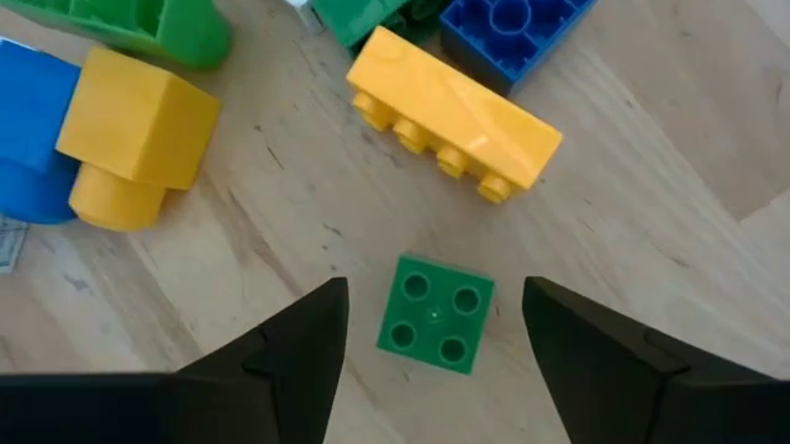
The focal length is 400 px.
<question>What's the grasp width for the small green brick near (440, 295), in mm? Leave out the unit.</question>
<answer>31</answer>
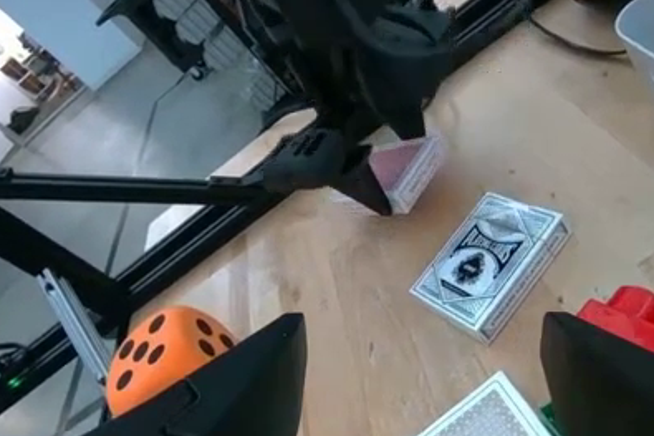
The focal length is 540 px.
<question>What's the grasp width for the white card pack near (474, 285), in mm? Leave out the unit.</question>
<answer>90</answer>
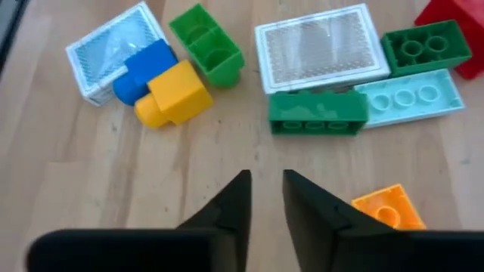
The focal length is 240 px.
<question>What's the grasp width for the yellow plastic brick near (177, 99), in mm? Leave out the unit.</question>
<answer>55</answer>
